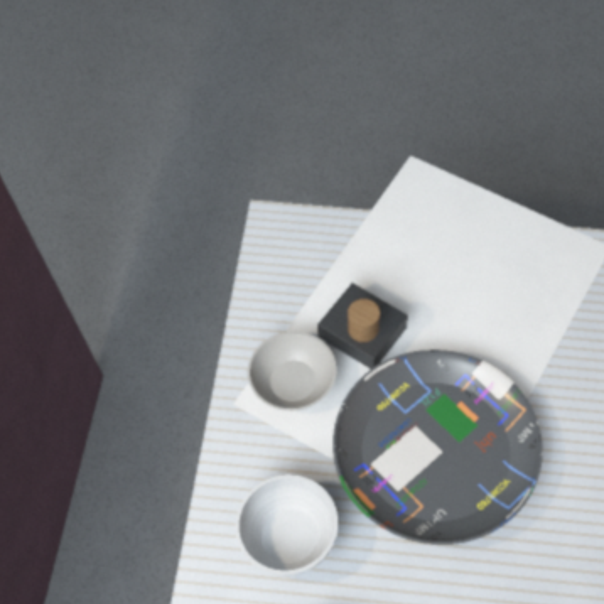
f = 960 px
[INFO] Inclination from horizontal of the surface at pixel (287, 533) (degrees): 0
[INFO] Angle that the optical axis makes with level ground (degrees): 59
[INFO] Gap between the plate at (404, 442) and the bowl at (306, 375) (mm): 19
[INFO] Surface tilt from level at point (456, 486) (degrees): 0
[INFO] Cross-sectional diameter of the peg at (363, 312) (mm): 36
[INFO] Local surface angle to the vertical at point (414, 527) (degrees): 57
